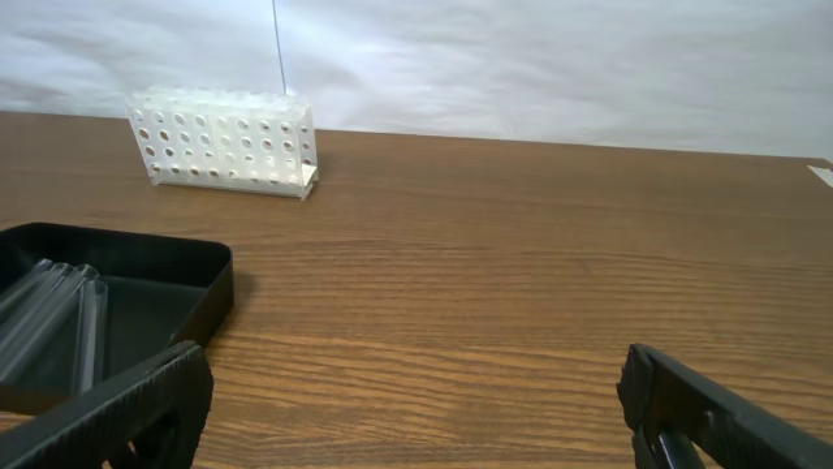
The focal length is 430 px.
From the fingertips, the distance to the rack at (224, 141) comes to 0.41 metres.
